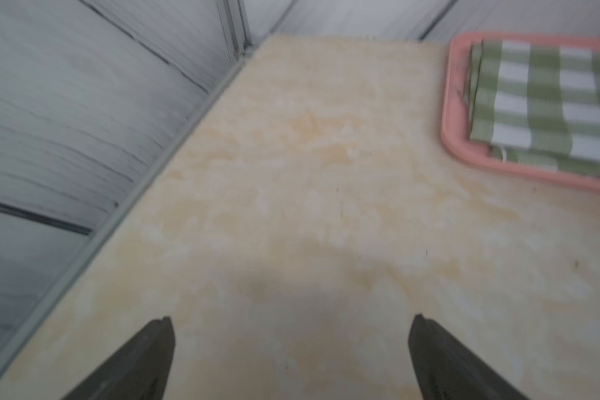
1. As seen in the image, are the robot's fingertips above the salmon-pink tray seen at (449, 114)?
No.
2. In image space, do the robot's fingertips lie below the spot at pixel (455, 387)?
No.
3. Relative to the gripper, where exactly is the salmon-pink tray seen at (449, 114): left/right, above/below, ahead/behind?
Right by 151 millimetres, up by 29 millimetres and forward by 174 millimetres.
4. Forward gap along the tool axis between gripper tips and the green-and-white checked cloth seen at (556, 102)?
Approximately 168 millimetres.
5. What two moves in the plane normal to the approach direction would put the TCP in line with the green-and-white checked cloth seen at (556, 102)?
Right by 238 millimetres and up by 42 millimetres.
